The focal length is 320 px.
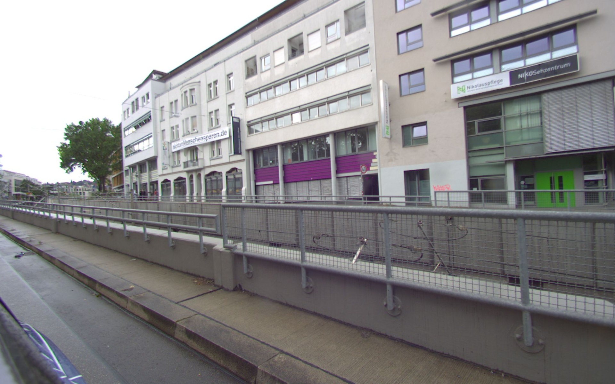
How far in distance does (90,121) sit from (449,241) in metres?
89.2

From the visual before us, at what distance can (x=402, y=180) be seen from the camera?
23.2 metres

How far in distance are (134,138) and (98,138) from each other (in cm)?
2691

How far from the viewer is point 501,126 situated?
64.6ft

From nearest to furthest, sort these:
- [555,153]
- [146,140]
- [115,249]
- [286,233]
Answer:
[115,249] < [286,233] < [555,153] < [146,140]

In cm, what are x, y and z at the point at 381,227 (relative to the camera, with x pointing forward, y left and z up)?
(1161, -285, -129)

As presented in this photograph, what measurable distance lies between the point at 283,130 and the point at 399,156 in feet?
39.6

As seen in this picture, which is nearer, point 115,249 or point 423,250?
point 115,249

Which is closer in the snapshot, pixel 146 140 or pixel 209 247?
pixel 209 247

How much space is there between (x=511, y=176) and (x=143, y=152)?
163 feet

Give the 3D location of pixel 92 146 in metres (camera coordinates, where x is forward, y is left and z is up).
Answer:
(72.51, 47.82, 9.86)

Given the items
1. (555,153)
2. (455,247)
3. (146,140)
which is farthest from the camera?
(146,140)

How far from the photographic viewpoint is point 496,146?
1987 cm

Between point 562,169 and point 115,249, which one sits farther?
point 562,169

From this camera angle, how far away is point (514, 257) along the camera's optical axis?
8.93m

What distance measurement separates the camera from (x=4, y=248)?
30.1 feet

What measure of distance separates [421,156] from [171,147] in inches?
1395

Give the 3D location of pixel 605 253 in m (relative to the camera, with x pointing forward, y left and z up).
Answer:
(7.75, -7.35, -1.48)

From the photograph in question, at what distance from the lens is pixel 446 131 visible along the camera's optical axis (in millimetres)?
21299

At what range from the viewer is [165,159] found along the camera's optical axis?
1780 inches

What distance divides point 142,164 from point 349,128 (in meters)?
42.5

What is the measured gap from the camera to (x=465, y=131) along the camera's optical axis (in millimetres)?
20774

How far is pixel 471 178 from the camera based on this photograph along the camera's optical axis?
2076 centimetres
